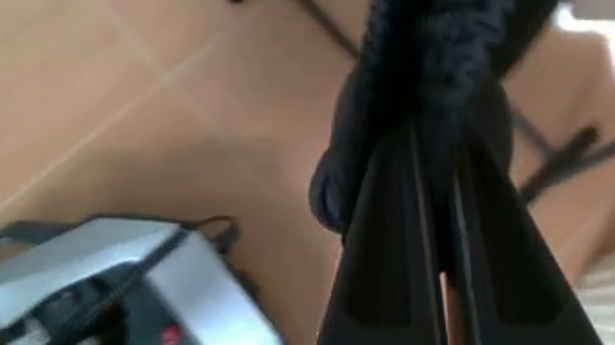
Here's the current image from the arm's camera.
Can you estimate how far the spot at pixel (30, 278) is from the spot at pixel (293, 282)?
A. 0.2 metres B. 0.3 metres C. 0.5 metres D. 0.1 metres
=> C
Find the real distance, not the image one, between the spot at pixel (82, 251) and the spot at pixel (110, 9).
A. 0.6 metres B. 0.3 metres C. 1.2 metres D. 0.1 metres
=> A
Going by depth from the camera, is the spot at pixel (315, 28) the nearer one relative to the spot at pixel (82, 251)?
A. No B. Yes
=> A
